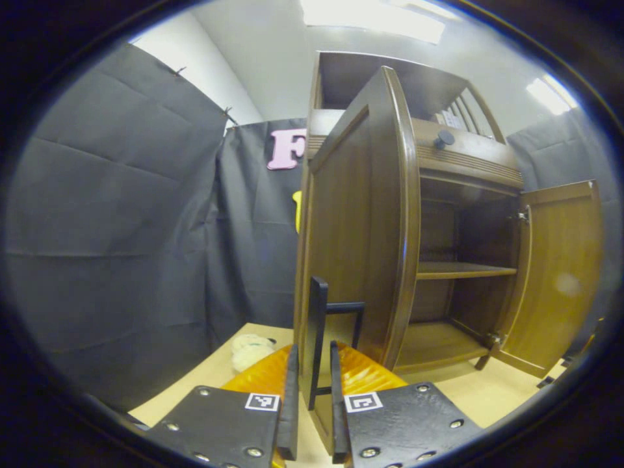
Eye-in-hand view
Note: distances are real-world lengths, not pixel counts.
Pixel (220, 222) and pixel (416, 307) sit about 4.4 feet from each other.
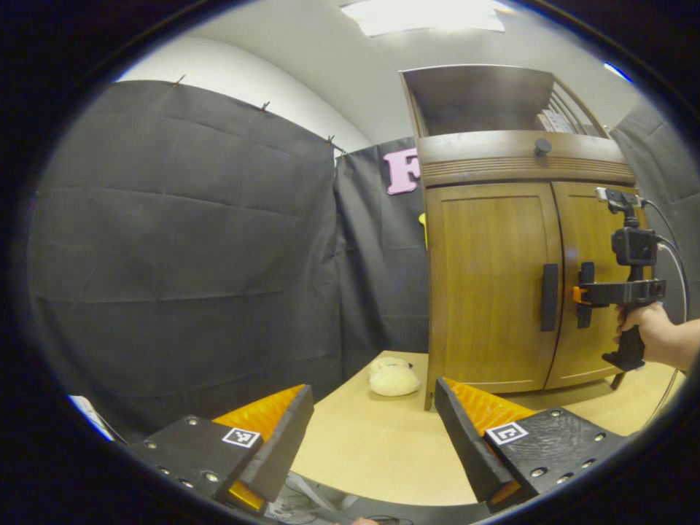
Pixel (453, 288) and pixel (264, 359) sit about 3.6 feet from each other.
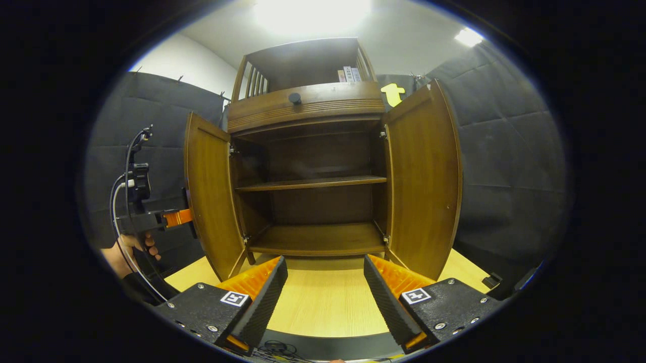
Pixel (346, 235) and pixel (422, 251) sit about 1.4 feet from each other.
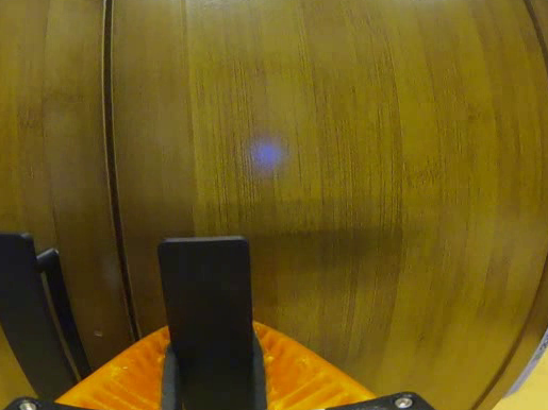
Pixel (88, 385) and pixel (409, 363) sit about 0.7 feet from each other.
